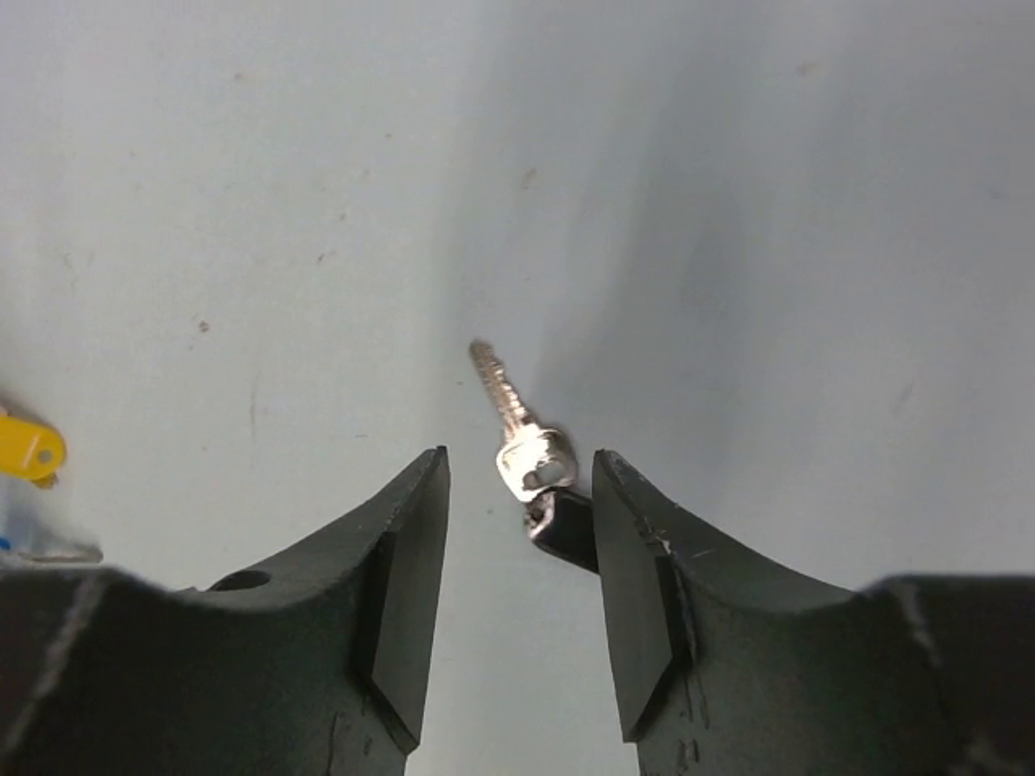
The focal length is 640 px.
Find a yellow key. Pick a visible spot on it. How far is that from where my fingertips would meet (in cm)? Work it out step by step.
Where the fingertips would meet: at (519, 463), depth ≈ 14.9 cm
Yellow key: at (29, 445), depth ≈ 25.7 cm
Ahead = object depth - fingertip depth = 25.7 - 14.9 = 10.8 cm
Right of the fingertips ≈ -20.3 cm
Down from the fingertips ≈ 0.5 cm
Distance = √(ahead² + right² + down²) = √(10.8² + (-20.3)² + 0.5²) = 23.0 cm
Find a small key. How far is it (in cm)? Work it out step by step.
Pixel: (534, 459)
Edges: (486, 343), (547, 489)
Apparent size = √((547 - 486)² + (489 - 343)²) = 158 px
True size ≈ 5.0 cm
Distance = focal length · true size / apparent size = 640 · 5.0 / 158 = 20.3 cm
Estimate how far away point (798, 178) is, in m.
0.166
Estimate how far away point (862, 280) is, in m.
0.165
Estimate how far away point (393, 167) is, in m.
0.200
